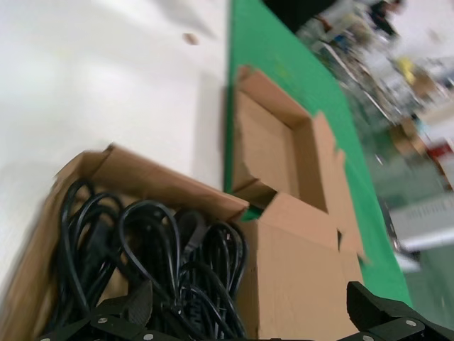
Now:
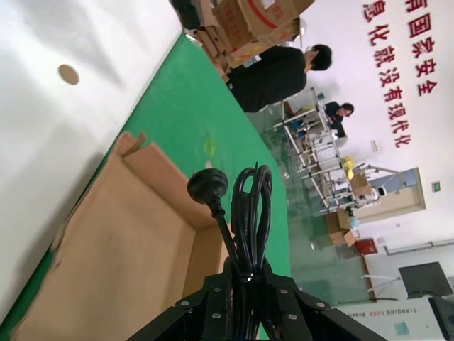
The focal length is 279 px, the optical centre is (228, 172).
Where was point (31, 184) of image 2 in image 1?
[204, 108]
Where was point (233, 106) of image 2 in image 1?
[286, 33]
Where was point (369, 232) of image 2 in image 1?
[439, 132]
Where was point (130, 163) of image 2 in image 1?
[244, 88]
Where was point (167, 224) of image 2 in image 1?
[274, 126]
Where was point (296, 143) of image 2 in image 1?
[341, 59]
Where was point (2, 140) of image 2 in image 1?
[183, 86]
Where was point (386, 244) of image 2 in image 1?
out of view
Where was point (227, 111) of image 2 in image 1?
[283, 39]
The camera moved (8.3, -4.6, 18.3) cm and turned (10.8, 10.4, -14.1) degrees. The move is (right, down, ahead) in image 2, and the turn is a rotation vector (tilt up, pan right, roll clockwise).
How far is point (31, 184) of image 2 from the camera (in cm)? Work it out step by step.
In image 1: (204, 108)
Lens distortion: small
Without the rotation = (204, 108) rotated by (-10.8, -10.4, 14.1) degrees = (163, 150)
Disparity in x = 163 - 31 = 132 px
Pixels from centre = 163 - 228 = -65 px
Depth = (focal length * move right - pixels from centre * move ahead) / disparity = (279 * 8.3 - (-65) * 18.3) / 132 = (2315.7 - (-1189.5)) / 132 = 3505.2 / 132 = 26.6 cm
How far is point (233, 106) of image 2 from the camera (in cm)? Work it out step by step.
In image 1: (286, 33)
Lens distortion: small
Without the rotation = (286, 33) rotated by (-10.8, -10.4, 14.1) degrees = (256, 106)
Disparity in x = 256 - 233 = 23 px
Pixels from centre = 256 - 228 = 28 px
Depth = (focal length * move right - pixels from centre * move ahead) / disparity = (279 * 8.3 - 28 * 18.3) / 23 = (2315.7 - 512.4) / 23 = 1803.3 / 23 = 78.4 cm
